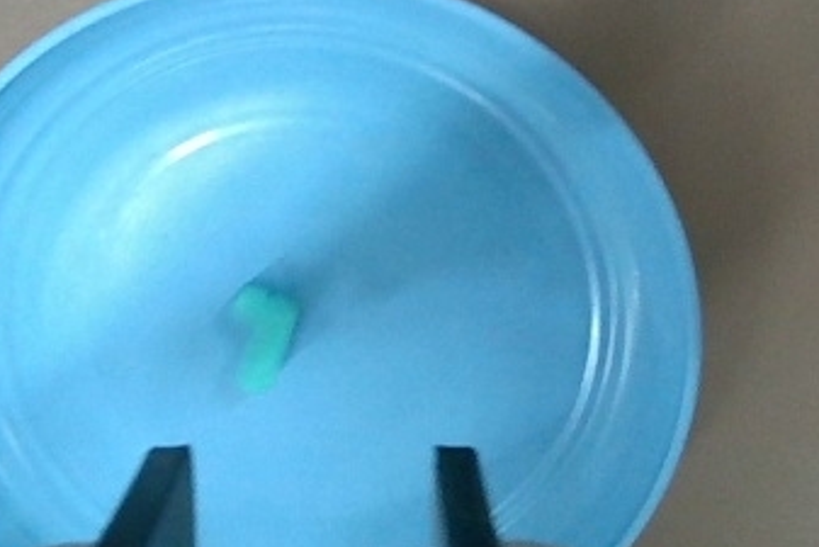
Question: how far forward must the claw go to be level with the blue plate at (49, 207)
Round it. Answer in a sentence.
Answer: Looking down the gripper's axis, the fingertips are behind the blue plate at (49, 207) by 7 centimetres.

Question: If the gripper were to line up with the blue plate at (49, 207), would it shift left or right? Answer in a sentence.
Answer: With the gripper as reference, the blue plate at (49, 207) sits to the left.

